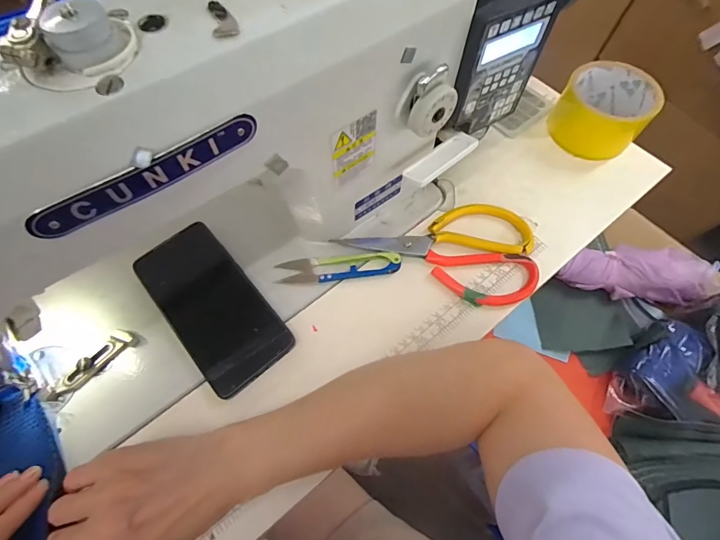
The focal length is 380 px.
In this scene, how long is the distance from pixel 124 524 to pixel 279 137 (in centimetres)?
25.3

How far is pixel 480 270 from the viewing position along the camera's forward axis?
37.1 cm

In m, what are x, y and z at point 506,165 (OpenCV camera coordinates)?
(0.164, -0.118, 0.424)

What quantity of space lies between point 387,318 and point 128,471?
219mm

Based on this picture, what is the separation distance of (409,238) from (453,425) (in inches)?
6.99

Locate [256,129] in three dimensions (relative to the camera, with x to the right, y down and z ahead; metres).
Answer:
(-0.060, -0.081, 0.215)

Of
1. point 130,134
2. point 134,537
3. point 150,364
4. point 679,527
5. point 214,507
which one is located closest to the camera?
point 130,134

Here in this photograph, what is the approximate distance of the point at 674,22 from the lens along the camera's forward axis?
32.98 inches

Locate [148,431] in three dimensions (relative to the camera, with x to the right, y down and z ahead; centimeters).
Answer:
(-17.2, 13.1, 31.0)

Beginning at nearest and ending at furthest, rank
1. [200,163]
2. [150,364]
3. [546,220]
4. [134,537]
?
[200,163]
[134,537]
[150,364]
[546,220]

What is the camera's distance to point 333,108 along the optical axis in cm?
24.2

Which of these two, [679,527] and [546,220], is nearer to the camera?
[546,220]

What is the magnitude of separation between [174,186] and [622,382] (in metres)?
0.59

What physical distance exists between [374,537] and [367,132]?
42.3cm

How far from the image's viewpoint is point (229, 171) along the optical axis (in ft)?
0.74

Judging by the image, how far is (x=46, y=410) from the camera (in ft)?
1.01

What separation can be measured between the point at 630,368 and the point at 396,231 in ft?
1.30

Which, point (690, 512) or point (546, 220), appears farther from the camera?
point (690, 512)

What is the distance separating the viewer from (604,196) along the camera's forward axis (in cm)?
40.2

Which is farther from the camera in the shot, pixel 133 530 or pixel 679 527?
pixel 679 527

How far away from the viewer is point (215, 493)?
258mm

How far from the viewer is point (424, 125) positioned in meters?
0.28

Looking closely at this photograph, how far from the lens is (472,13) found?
10.04 inches
